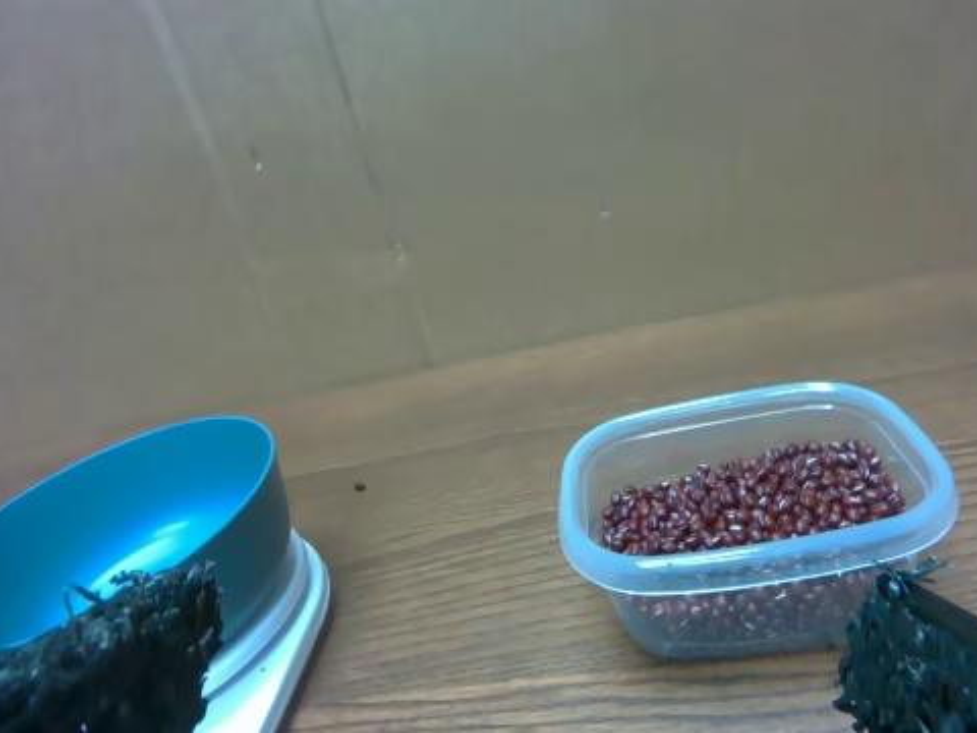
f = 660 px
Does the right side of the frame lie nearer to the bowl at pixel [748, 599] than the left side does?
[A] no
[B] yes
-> [B]
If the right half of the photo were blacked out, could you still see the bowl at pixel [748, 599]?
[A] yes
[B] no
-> [B]
